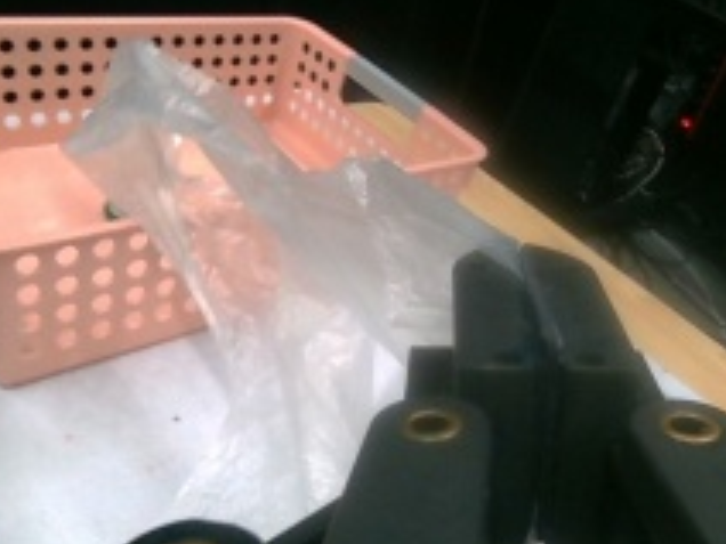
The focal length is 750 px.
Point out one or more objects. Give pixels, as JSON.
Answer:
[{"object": "film", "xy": [299, 254]}]

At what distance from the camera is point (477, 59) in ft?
5.066

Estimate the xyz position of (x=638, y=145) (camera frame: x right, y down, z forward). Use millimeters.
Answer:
(732, -337, 1904)

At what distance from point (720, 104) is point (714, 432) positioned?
6.686 ft

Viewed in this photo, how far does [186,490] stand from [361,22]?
4.362 feet

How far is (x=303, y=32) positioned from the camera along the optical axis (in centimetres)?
55.6

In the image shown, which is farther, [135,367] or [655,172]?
[655,172]

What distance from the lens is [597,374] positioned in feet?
0.252

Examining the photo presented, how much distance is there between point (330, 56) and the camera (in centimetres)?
54.3

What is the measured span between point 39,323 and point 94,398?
43 millimetres

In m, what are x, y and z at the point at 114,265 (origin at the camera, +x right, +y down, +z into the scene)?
(-0.103, -0.003, 0.328)

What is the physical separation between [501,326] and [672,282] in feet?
6.274

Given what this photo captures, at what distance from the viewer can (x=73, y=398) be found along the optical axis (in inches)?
13.55

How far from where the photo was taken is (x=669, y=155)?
1.929 meters

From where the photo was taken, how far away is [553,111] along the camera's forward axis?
159.9cm

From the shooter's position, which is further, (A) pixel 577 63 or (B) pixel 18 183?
(A) pixel 577 63

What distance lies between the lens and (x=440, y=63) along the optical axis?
155.8 cm

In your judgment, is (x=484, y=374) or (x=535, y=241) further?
(x=535, y=241)
